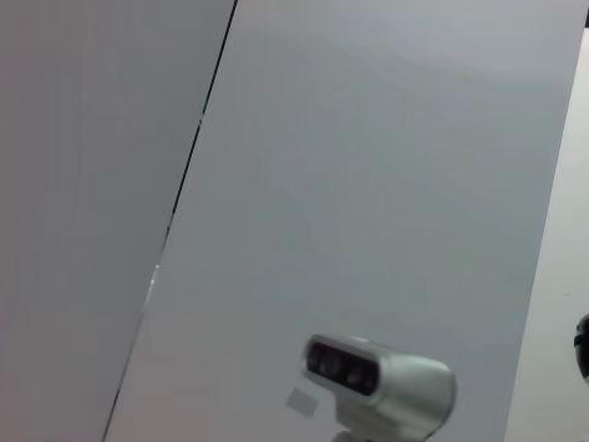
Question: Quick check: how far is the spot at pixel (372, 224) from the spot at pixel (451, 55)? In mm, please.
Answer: 214 mm

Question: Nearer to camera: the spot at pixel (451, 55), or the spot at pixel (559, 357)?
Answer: the spot at pixel (451, 55)

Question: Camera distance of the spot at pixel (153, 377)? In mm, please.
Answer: 822 mm

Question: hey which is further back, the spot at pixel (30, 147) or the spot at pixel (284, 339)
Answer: the spot at pixel (284, 339)

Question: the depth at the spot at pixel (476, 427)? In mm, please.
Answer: 747 mm

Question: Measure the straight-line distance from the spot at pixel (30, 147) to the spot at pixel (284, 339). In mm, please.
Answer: 331 mm

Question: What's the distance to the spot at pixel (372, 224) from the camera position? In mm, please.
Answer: 821 mm

